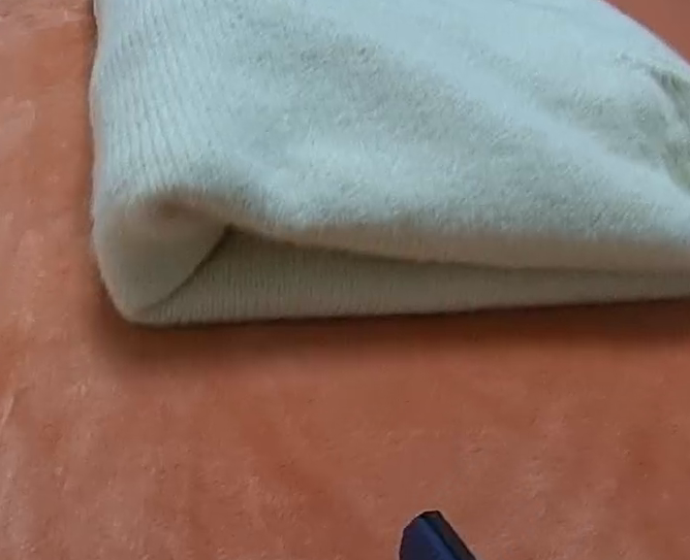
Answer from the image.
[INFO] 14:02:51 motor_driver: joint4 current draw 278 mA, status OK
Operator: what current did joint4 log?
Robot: Joint4 logged a current draw of 278 mA.
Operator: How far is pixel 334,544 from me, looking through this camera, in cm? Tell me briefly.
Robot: The camera sees pixel 334,544 at a depth of 13.4 centimeters.
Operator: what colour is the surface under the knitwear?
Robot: Orange-pink
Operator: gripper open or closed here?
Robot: Can't tell from this view
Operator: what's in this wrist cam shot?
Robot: A pale, fuzzy knitted garment with ribbed edging lies folded on a plush surface, with a dark tip poking in at the bottom edge.
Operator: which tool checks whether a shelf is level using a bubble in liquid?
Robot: A spirit level
